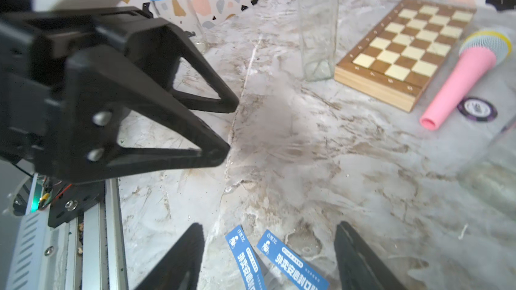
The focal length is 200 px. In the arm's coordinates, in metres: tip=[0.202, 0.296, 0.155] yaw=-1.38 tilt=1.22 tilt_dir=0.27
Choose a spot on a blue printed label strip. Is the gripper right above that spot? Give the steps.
Blue printed label strip: pixel (313, 285)
Where the gripper would land: (298, 278)
Offset right in the picture ≈ 0.013 m
Offset up in the picture ≈ -0.006 m
Picture right, in the arm's axes = (cos(yaw), sin(yaw)) = (cos(-1.38), sin(-1.38)) = (0.190, -0.982)
Picture up, in the arm's axes = (-sin(yaw), cos(yaw)) = (0.982, 0.190)
Move = offset right · picture right + offset up · picture up = 0.013 · (0.190, -0.982) + (-0.006) · (0.982, 0.190) = (-0.003, -0.014) m
Goal = tip + move = (0.202, 0.296) + (-0.003, -0.014) = (0.199, 0.282) m
Length of the move = √((-0.003)² + (-0.014)²) = 0.014 m
Lined up (within 0.02 m)? 0.014 < 0.02, so yes
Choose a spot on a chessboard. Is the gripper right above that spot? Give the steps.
Chessboard: pixel (390, 67)
Where the gripper would land: (298, 278)
Offset right in the picture ≈ 0.158 m
Offset up in the picture ≈ 0.231 m
Picture right, in the arm's axes = (cos(yaw), sin(yaw)) = (cos(-1.38), sin(-1.38)) = (0.190, -0.982)
Picture up, in the arm's axes = (-sin(yaw), cos(yaw)) = (0.982, 0.190)
Move = offset right · picture right + offset up · picture up = 0.158 · (0.190, -0.982) + 0.231 · (0.982, 0.190) = (0.257, -0.111) m
Goal = tip + move = (0.202, 0.296) + (0.257, -0.111) = (0.459, 0.185) m
Length of the move = √(0.257² + (-0.111)²) = 0.280 m
Lined up (within 0.02 m)? 0.280 ≥ 0.02, so no
